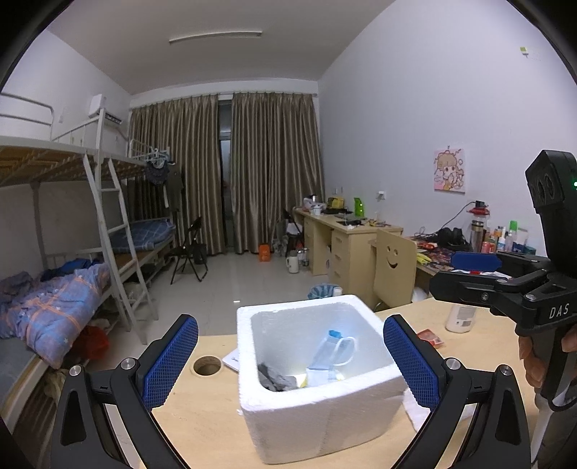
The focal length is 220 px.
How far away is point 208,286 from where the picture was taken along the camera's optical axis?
2.404 meters

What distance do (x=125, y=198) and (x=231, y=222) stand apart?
77.08 inches

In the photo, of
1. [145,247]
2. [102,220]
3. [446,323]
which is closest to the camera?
[446,323]

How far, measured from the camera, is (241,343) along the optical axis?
0.731 feet

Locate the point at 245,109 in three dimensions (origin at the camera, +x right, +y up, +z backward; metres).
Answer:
(-0.725, 2.281, -3.004)

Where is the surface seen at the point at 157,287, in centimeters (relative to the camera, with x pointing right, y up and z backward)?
(-160.6, -43.8, -232.5)

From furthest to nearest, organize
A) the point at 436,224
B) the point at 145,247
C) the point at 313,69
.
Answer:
the point at 313,69, the point at 145,247, the point at 436,224

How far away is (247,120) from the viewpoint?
306.2cm

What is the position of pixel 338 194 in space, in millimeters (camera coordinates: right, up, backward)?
(691, 813, -3081)

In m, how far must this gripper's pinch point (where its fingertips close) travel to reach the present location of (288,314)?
0.178

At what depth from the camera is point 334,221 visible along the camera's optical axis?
2.153m

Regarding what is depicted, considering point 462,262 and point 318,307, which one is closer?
point 462,262

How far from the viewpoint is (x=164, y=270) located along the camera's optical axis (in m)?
2.872

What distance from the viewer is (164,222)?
3.005 meters

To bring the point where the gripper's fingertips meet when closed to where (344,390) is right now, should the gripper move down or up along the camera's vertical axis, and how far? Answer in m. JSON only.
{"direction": "down", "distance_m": 0.083}

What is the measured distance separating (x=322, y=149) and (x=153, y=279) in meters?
3.258

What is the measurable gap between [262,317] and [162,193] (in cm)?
352.4

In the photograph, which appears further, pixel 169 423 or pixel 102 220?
pixel 102 220

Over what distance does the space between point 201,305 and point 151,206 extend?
2.198 meters

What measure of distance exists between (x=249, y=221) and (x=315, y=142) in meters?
1.717

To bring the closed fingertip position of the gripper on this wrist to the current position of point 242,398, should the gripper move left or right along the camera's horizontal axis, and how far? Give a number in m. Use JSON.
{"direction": "left", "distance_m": 0.039}

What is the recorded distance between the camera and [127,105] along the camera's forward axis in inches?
94.88

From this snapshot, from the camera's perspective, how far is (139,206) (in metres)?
3.047

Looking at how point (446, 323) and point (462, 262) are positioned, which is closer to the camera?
point (462, 262)

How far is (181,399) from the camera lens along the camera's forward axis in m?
0.283

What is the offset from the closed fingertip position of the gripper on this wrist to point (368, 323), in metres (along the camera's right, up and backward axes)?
(0.099, -0.057, -0.127)

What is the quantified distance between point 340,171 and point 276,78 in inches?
82.55
